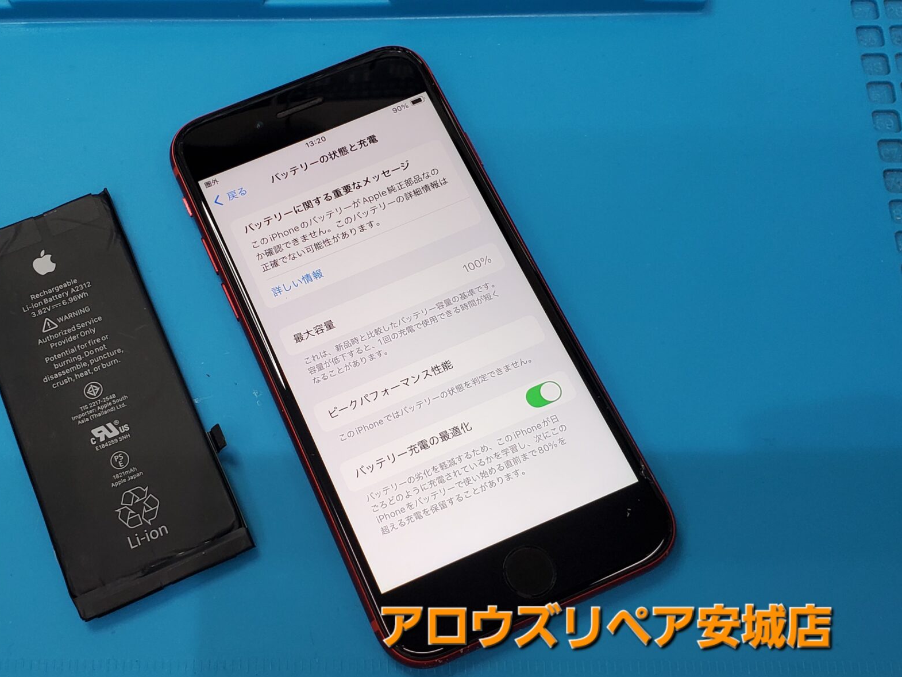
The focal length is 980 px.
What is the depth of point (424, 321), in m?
0.215
